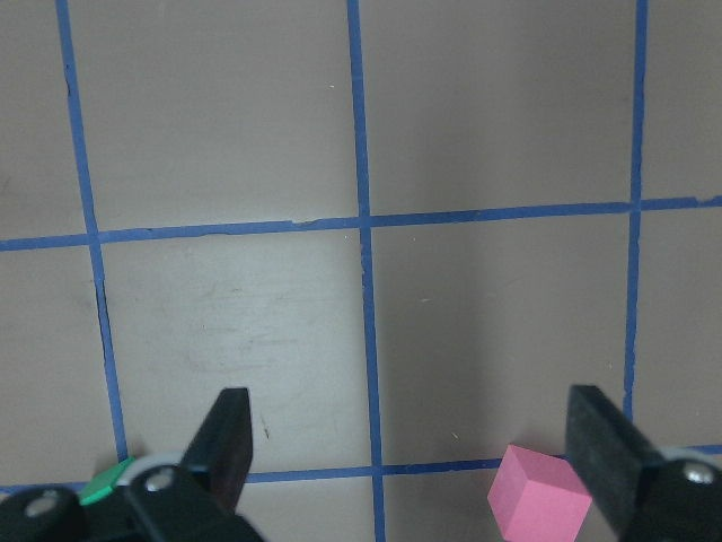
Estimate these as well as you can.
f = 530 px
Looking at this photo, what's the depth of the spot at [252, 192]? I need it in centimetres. 45.7 centimeters
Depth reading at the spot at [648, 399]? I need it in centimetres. 49.6 centimeters
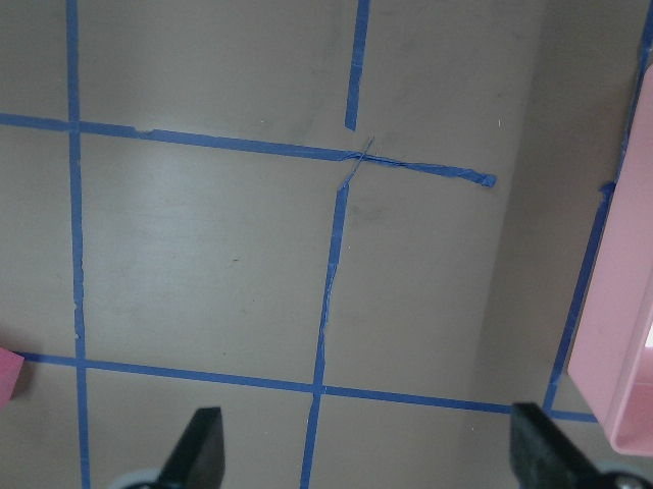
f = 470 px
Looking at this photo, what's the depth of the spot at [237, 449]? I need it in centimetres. 50.6 centimeters
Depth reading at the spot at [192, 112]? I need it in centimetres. 41.3 centimeters
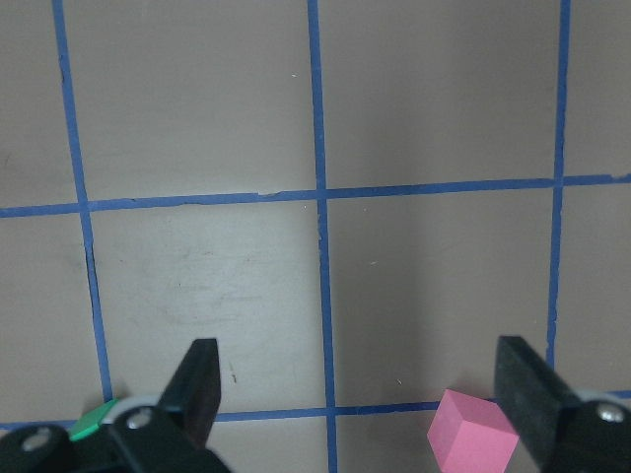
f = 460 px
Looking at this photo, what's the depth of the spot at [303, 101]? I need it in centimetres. 44.6 centimeters
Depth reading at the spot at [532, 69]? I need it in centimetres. 44.5 centimeters
